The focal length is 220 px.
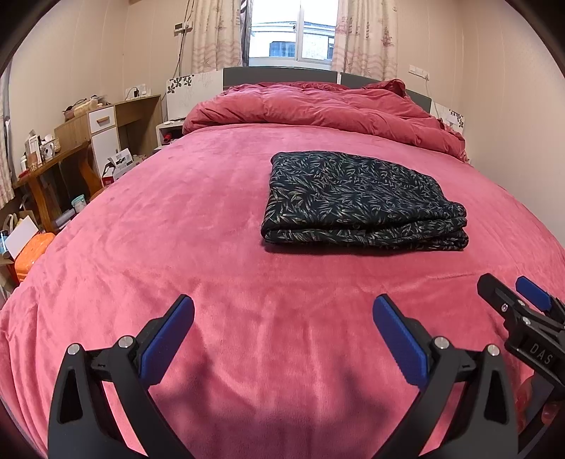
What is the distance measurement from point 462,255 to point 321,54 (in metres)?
1.95

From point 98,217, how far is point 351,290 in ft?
1.39

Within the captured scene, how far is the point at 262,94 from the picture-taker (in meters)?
0.95

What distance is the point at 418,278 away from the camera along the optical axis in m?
0.21

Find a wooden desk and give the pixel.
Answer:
[42,197]

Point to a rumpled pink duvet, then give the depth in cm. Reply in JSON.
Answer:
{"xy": [318, 106], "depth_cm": 93.9}

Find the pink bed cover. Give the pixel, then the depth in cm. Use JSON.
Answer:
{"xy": [177, 230], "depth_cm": 26.6}

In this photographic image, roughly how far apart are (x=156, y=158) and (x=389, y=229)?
627 mm

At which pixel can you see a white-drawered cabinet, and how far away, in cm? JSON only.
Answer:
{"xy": [107, 133], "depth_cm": 97.1}

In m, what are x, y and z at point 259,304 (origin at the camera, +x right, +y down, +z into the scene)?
(-0.020, 0.060, 0.187)

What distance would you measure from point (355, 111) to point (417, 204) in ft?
3.02

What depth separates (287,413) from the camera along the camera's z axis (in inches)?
4.41

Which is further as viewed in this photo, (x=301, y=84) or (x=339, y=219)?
(x=301, y=84)

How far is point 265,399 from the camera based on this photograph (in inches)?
4.75

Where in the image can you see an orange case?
[34, 254]

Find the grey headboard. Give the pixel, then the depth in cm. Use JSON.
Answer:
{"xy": [283, 74], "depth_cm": 136.0}

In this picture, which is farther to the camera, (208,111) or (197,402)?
(208,111)

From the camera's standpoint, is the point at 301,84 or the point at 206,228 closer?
the point at 206,228

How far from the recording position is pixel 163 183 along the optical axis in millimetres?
385

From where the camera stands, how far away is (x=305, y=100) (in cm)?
96.6

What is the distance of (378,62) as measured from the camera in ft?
4.09

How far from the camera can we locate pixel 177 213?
0.30 meters

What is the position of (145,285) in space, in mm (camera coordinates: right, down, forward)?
(-140, 50, 189)
